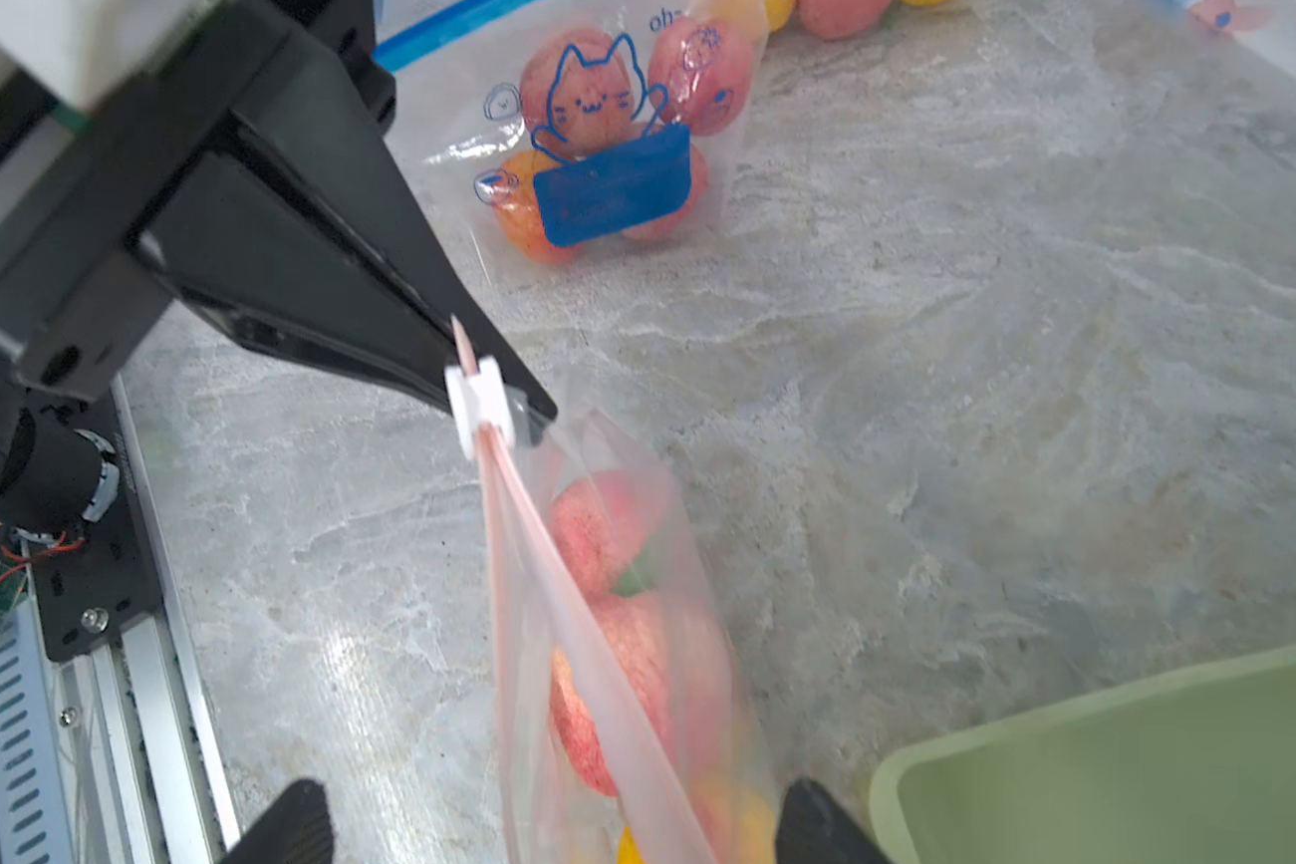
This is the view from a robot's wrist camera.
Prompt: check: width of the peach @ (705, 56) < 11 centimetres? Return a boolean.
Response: True

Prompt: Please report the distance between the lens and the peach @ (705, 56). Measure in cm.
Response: Roughly 35.4 centimetres.

